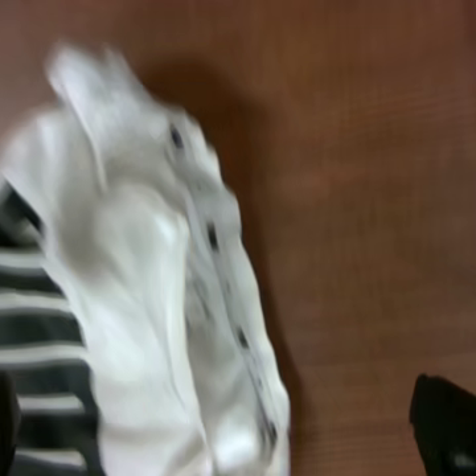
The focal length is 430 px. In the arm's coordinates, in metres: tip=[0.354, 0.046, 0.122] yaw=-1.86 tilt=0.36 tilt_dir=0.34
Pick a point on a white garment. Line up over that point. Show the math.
White garment: at (109, 163)
Where the gripper would land: (280, 268)
Offset right in the image ≈ -0.071 m
Offset up in the image ≈ 0.054 m
Image right, in the arm's axes = (cos(yaw), sin(yaw)) = (cos(-1.86), sin(-1.86)) = (-0.285, -0.958)
Image up, in the arm's axes = (-sin(yaw), cos(yaw)) = (0.958, -0.285)
Move = offset right × image right + offset up × image up = -0.071 × (-0.285, -0.958) + 0.054 × (0.958, -0.285) = (0.072, 0.053) m
Target = tip + move = (0.354, 0.046) + (0.072, 0.053) = (0.426, 0.099) m
Length of the move = √(0.072² + 0.053²) = 0.089 m
Already lined up (within 0.02 m)? 0.089 ≥ 0.02, so no
